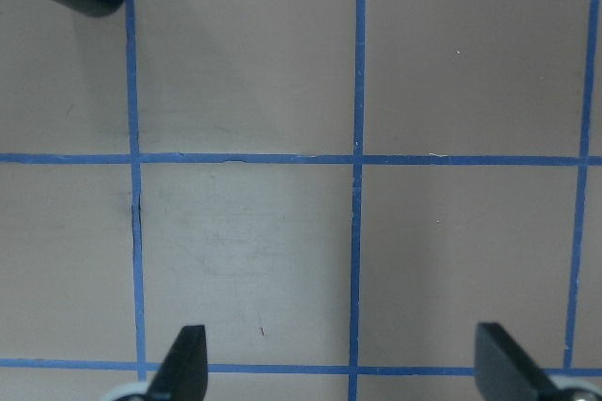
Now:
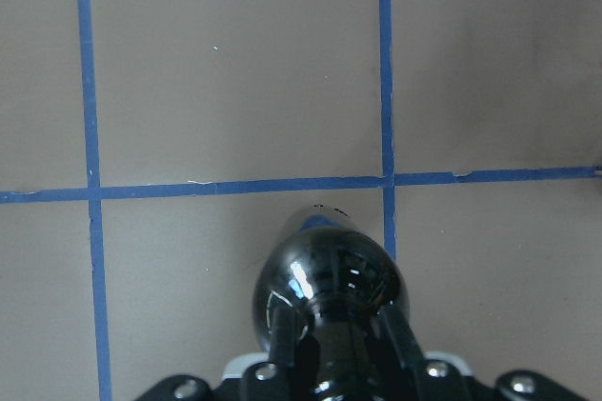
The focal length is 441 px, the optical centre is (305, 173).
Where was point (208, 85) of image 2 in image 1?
[450, 80]
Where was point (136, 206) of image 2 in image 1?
[388, 170]
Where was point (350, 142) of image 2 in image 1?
[555, 129]
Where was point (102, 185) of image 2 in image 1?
[364, 153]
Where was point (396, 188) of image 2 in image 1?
[589, 167]
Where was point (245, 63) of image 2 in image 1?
[480, 64]
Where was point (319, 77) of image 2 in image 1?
[536, 78]
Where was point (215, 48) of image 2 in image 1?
[458, 52]
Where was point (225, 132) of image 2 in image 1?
[460, 118]
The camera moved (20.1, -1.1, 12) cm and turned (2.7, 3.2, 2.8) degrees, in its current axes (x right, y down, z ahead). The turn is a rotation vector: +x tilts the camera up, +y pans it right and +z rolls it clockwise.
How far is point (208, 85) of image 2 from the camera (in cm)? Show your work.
Same point in image 1: (450, 80)
Lens distortion: small
Without the rotation = (450, 80) rotated by (-2.7, -3.2, -2.8) degrees = (418, 97)
Parallax in x = 418 - 208 = 210 px
Pixels from centre = 418 - 305 = 113 px
Depth = (focal length · move right - pixels from centre · move ahead) / parallax = (441 · 20.1 - 113 · 12) / 210 = (8864.1 - 1356) / 210 = 7508.1 / 210 = 35.8 cm
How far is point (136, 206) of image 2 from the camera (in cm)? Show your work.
Same point in image 1: (388, 170)
Lens distortion: small
Without the rotation = (388, 170) rotated by (-2.7, -3.2, -2.8) degrees = (363, 187)
Parallax in x = 363 - 136 = 227 px
Pixels from centre = 363 - 305 = 58 px
Depth = (focal length · move right - pixels from centre · move ahead) / parallax = (441 · 20.1 - 58 · 12) / 227 = (8864.1 - 696) / 227 = 8168.1 / 227 = 36.0 cm
